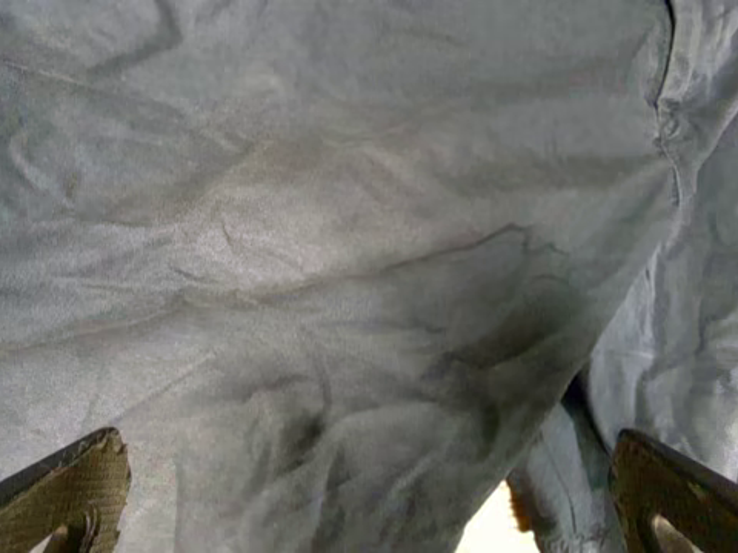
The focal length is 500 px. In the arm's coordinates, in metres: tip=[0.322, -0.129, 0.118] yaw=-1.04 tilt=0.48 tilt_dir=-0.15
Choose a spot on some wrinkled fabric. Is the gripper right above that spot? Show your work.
Wrinkled fabric: pixel (285, 229)
Spot straight below the gripper: (278, 329)
Error right in the picture ≈ 0.004 m
Error up in the picture ≈ 0.044 m
Picture right, in the arm's axes = (cos(yaw), sin(yaw)) = (cos(-1.04), sin(-1.04)) = (0.506, -0.862)
Picture up, in the arm's axes = (-sin(yaw), cos(yaw)) = (0.862, 0.506)
Move = error right × picture right + error up × picture up = 0.004 × (0.506, -0.862) + 0.044 × (0.862, 0.506) = (0.040, 0.019) m
Target = tip + move = (0.322, -0.129) + (0.040, 0.019) = (0.362, -0.110) m
Length of the move = √(0.040² + 0.019²) = 0.044 m
Lined up (within 0.02 m)? 0.044 ≥ 0.02, so no
